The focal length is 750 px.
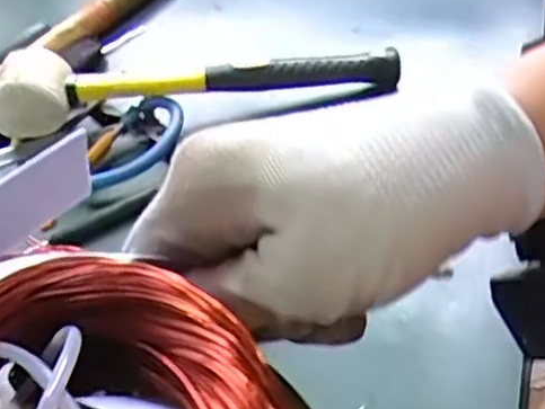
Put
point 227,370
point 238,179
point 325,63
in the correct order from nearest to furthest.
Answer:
1. point 227,370
2. point 238,179
3. point 325,63

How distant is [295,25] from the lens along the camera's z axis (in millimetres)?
823

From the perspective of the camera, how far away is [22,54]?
0.544m

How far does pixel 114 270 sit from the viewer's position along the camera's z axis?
189 millimetres

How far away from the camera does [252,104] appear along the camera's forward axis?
0.586 metres

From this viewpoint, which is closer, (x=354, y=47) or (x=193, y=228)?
(x=193, y=228)

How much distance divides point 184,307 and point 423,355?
0.194m

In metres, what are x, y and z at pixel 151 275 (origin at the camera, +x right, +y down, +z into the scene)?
(-0.030, 0.018, 0.188)

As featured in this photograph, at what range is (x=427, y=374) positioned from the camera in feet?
1.137

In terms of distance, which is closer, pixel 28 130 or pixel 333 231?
pixel 333 231

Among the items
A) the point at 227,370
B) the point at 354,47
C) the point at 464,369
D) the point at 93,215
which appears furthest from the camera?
the point at 354,47

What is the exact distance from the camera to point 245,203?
0.628 feet

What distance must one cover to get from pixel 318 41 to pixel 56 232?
0.452m

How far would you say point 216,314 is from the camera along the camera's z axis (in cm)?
17.9

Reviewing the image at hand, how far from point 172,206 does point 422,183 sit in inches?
2.56

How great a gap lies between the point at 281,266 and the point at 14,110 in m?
0.390

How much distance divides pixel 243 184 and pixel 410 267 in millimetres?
47

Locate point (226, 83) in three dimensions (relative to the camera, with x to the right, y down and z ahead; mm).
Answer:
(-33, -87, 547)

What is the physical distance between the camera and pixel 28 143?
1.800 ft

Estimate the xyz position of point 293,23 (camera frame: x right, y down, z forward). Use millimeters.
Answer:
(24, -197, 822)

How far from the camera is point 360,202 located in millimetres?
183

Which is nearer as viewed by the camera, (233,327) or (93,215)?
(233,327)

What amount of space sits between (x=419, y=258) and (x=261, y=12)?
66.3 cm
